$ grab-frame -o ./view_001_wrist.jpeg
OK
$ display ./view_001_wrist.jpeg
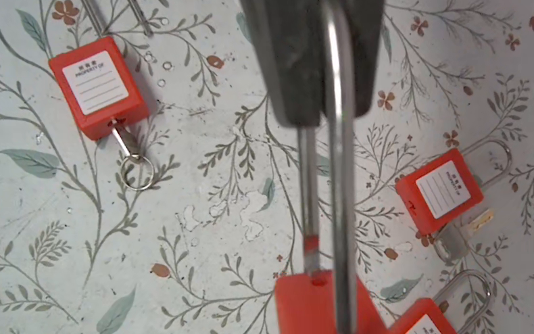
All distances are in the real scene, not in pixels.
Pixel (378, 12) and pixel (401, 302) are 9.9 inches apart.
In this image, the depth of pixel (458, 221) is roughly 11.9 inches.
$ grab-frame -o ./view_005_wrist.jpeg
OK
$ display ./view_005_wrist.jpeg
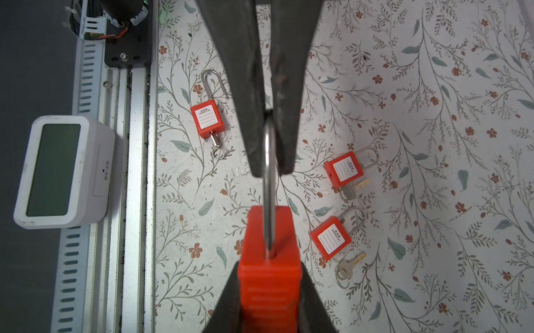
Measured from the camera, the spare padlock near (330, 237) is 11.0 inches away.
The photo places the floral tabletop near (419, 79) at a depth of 13.6 inches.
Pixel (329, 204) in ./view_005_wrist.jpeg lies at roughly 12.1 inches from the camera.
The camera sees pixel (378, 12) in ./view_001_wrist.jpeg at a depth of 2.8 inches.
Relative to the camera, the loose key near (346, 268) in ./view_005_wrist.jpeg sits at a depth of 11.4 inches.
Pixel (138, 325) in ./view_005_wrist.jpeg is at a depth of 10.9 inches.
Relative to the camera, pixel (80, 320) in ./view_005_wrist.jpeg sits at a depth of 10.8 inches.
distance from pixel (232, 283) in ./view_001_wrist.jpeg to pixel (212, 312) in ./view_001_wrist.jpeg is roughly 0.8 inches
